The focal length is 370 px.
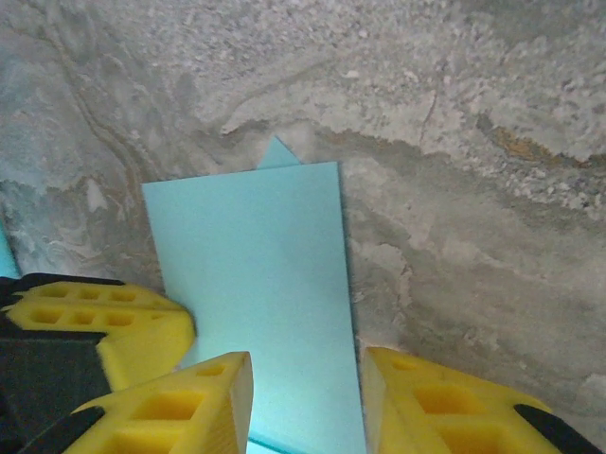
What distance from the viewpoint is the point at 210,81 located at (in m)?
0.123

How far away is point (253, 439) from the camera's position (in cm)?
15.1

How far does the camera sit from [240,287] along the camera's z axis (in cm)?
13.6

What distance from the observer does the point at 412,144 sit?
86 millimetres

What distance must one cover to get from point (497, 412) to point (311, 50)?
91mm

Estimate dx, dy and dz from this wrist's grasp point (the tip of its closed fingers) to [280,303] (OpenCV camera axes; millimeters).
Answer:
(-9, -10, 31)

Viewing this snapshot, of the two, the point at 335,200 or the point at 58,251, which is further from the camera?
the point at 58,251

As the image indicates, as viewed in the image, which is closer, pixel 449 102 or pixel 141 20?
pixel 449 102

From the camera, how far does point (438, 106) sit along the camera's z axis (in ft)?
0.265

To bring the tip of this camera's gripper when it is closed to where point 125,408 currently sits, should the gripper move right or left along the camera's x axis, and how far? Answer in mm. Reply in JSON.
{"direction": "left", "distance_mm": 33}

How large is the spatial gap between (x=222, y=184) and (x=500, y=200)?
0.088m

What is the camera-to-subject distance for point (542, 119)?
70 mm

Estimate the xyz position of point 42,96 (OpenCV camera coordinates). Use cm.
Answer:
(-15.0, -7.5, 21.0)

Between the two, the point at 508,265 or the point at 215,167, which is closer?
the point at 508,265

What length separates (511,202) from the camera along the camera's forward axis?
0.076m

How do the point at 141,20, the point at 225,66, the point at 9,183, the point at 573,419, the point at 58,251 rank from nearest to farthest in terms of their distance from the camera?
the point at 573,419 → the point at 225,66 → the point at 141,20 → the point at 58,251 → the point at 9,183

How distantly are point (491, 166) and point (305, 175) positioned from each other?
0.049 meters

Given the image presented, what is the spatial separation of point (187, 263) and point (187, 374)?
0.267ft

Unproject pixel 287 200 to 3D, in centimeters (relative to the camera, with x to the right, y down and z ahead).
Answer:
(-0.5, -0.8, 11.3)

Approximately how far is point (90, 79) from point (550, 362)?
0.205 m

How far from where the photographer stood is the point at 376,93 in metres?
0.089

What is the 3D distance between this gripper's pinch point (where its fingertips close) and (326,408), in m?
0.037

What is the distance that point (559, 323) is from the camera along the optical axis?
7.5 centimetres

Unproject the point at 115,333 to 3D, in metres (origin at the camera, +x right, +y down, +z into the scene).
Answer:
(-0.067, 0.038, 0.130)

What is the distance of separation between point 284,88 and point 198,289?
0.089 meters

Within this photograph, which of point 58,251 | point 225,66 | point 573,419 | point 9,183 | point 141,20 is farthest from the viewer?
point 9,183

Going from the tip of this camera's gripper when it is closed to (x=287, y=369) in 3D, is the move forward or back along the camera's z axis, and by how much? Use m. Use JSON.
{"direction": "forward", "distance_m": 0.036}
